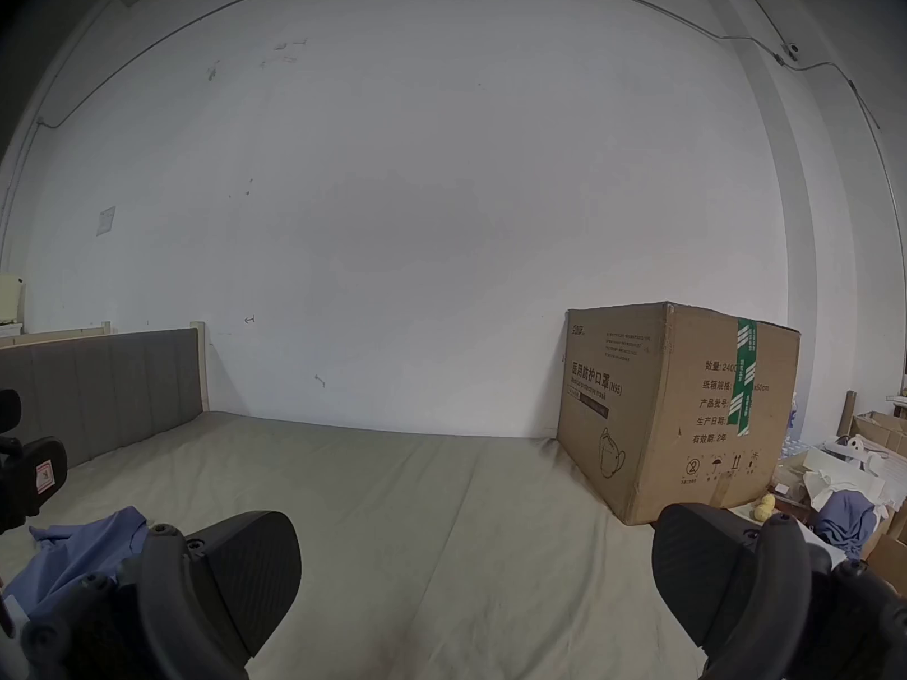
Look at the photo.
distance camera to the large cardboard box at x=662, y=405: 57.5 centimeters
